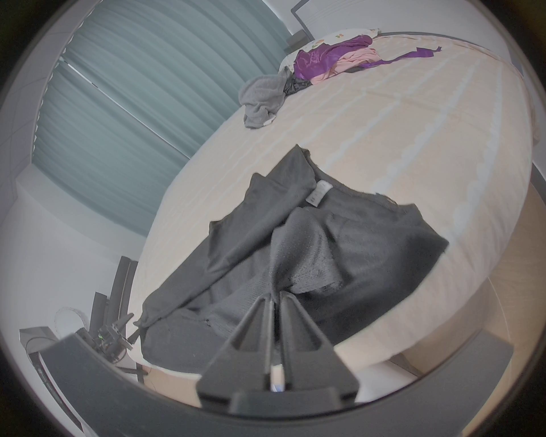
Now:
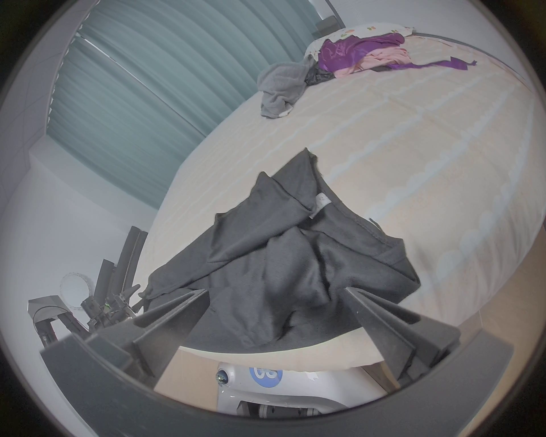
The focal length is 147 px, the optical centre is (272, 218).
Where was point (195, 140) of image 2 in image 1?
[179, 164]
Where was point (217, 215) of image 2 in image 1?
[211, 223]
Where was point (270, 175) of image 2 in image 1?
[264, 175]
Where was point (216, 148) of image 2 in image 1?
[203, 166]
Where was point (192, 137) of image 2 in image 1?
[176, 161]
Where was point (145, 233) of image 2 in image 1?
[136, 262]
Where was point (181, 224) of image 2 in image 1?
[173, 243]
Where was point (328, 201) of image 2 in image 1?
[330, 186]
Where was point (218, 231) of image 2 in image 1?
[214, 239]
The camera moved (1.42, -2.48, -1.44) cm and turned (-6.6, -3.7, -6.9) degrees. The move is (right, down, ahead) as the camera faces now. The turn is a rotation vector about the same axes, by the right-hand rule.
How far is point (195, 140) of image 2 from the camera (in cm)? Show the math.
In image 1: (179, 164)
Lens distortion: too large to triangulate
Depth: about 141.3 cm
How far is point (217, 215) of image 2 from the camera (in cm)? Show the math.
In image 1: (211, 223)
Lens distortion: small
With the camera's turn undone = (211, 223) rotated by (6.6, 3.7, 6.9) degrees = (222, 199)
Shift in y = 199 - 215 = -16 px
Pixels from centre = 199 - 218 = -19 px
Depth = (focal length * move down - pixels from centre * move ahead) / shift = (147 * (-2.48) - (-19) * (-1.44)) / (-16) = (-364.56 - 27.36) / (-16) = -391.92 / (-16) = 24.5 cm
